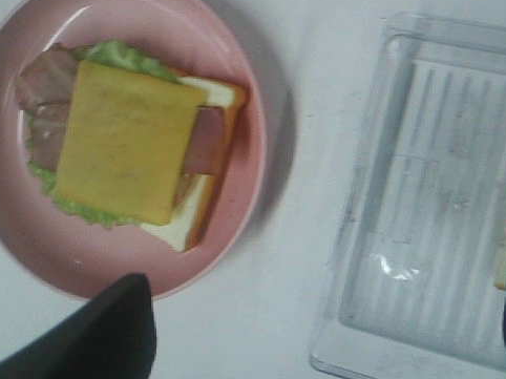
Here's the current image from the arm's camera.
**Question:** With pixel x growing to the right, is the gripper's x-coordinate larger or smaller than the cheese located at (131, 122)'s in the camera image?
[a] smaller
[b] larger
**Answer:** [b]

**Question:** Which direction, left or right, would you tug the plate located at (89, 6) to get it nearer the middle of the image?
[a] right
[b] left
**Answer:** [a]

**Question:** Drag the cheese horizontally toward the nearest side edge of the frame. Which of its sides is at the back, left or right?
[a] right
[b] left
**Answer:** [a]

